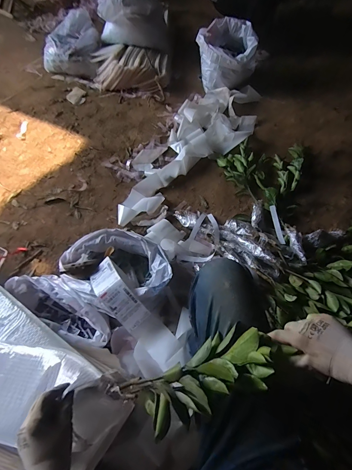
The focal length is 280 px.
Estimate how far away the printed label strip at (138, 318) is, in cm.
77.0
